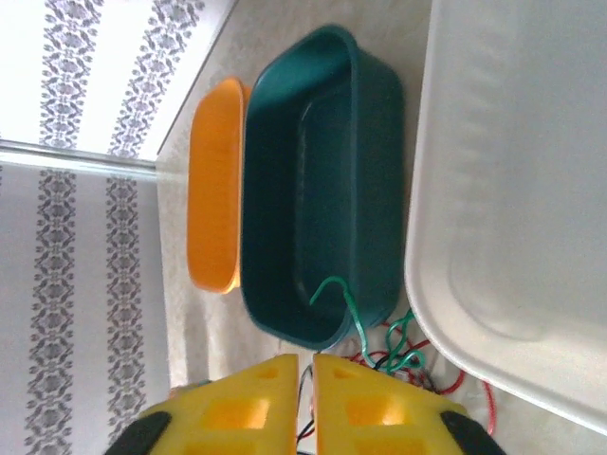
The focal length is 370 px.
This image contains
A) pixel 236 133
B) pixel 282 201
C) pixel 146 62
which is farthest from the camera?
pixel 146 62

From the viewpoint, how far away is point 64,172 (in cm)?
85.0

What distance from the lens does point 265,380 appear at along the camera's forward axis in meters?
0.075

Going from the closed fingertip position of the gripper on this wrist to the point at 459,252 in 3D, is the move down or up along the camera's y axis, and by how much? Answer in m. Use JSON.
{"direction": "up", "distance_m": 0.022}

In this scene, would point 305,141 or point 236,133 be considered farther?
point 236,133

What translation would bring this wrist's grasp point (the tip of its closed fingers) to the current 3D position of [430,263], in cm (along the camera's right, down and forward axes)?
(7.1, -1.7, 11.7)

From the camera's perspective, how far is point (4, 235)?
0.742 meters

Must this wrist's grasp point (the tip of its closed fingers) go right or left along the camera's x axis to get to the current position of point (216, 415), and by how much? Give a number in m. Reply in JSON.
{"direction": "left", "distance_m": 0.016}

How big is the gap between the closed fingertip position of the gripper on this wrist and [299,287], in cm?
29.9

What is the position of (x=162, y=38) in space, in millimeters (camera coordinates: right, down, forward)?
(-236, -323, 617)

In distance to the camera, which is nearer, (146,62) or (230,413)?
(230,413)

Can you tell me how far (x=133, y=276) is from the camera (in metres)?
0.853

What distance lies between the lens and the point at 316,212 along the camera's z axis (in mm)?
379

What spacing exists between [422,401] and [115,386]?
85.0 centimetres

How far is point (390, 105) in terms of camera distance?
284 millimetres

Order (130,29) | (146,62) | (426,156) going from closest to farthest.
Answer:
(426,156) < (130,29) < (146,62)

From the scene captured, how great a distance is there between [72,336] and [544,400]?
32.66 inches

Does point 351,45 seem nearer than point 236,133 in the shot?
Yes

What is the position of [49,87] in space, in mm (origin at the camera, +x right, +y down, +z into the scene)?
(-464, -263, 674)

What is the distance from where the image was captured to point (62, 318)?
2.453ft

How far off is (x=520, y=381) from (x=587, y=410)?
2.6 centimetres

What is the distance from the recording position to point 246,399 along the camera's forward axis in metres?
0.071

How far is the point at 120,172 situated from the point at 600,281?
0.958m

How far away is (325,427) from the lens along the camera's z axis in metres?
0.060

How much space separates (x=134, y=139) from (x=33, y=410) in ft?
1.891

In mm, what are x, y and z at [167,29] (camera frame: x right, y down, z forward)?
(-223, -330, 604)

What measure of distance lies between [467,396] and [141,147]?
865mm
